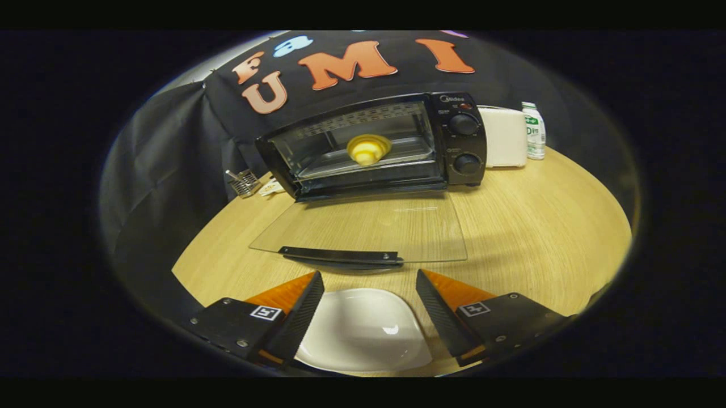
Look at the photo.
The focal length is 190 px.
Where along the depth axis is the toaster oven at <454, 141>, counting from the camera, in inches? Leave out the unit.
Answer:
8.4
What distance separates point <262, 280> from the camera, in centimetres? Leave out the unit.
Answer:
24.0
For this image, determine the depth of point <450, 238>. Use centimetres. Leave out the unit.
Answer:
21.6
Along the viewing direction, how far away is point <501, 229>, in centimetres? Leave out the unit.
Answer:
19.7
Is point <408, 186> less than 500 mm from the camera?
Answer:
yes
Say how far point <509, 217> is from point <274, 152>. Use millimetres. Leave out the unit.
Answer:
400
